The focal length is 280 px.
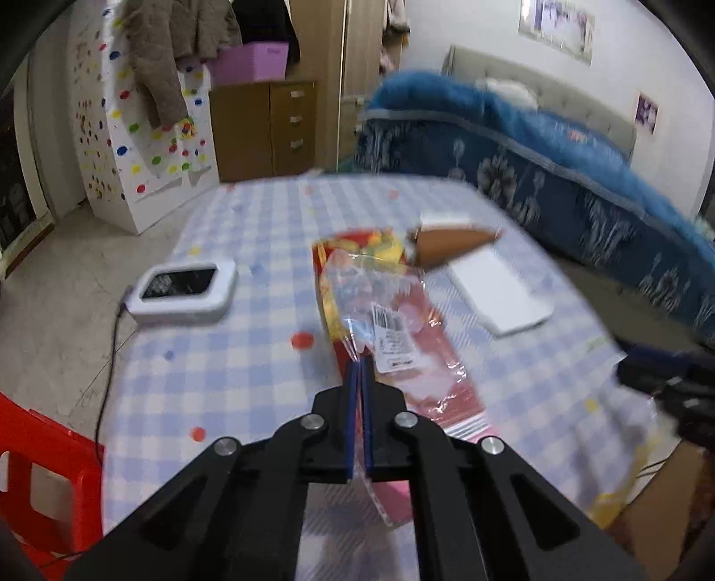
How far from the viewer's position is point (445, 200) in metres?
0.36

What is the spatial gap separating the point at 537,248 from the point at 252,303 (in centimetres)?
33.9

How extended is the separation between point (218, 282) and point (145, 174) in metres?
1.28

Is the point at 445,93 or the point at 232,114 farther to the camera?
the point at 232,114

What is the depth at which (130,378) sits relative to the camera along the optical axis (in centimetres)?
14.1

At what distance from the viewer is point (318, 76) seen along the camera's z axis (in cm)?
112.1

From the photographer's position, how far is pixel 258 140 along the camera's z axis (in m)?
1.14

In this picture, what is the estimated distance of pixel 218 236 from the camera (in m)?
0.26

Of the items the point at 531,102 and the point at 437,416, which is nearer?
the point at 437,416

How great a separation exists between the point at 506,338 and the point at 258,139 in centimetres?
139.7

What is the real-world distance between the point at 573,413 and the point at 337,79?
1.63 metres

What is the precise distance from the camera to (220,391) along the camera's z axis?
0.15 metres

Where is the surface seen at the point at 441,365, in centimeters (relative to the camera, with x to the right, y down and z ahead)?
(5.2, 3.9, 16.0)

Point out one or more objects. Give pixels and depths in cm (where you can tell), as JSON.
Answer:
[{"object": "red stool", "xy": [40, 469]}, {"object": "checked table", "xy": [250, 376], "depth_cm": 15.7}]

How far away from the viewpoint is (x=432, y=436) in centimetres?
6.9

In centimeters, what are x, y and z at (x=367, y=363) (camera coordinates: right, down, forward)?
(0.4, 2.6, 11.4)

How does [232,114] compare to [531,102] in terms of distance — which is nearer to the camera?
[232,114]

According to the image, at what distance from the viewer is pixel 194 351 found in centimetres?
16.4
